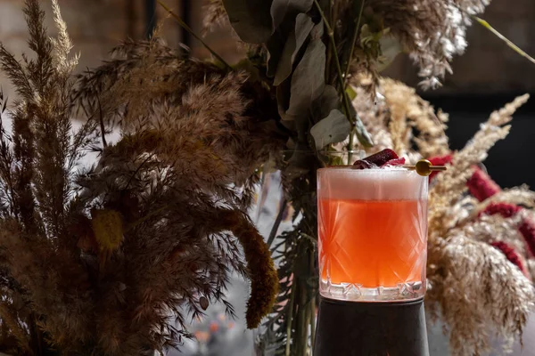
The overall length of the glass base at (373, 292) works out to 8.1 cm.
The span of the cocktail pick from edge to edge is 1.3 cm.
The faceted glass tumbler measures 8.2 cm across.
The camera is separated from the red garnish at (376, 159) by 83.4 cm.
